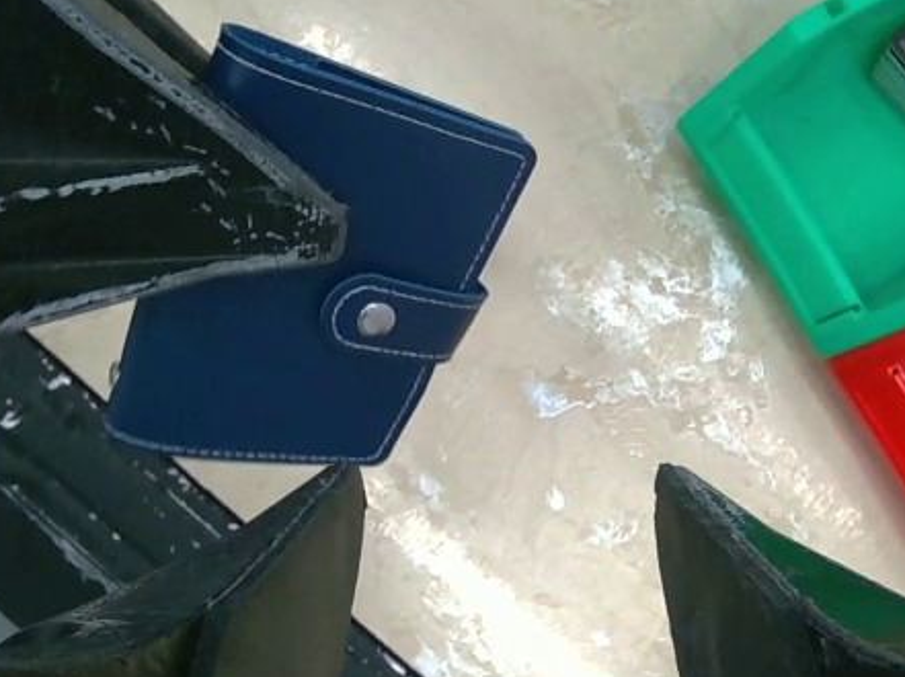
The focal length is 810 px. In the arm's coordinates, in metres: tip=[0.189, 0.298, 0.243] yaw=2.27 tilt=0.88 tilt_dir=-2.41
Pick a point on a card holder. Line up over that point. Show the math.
Card holder: at (300, 366)
Spot straight below the gripper: (530, 428)
Gap right in the image ≈ -0.052 m
Gap up in the image ≈ 0.023 m
Image right, in the arm's axes = (cos(yaw), sin(yaw)) = (cos(2.27), sin(2.27)) = (-0.644, 0.765)
Image up, in the arm's axes = (-sin(yaw), cos(yaw)) = (-0.765, -0.644)
Move = gap right * image right + gap up * image up = -0.052 * (-0.644, 0.765) + 0.023 * (-0.765, -0.644) = (0.016, -0.055) m
Target = tip + move = (0.189, 0.298) + (0.016, -0.055) = (0.205, 0.243) m
Length of the move = sqrt(0.016^2 + (-0.055)^2) = 0.057 m
Lined up before moving (within 0.02 m)? 0.057 >= 0.02, so no
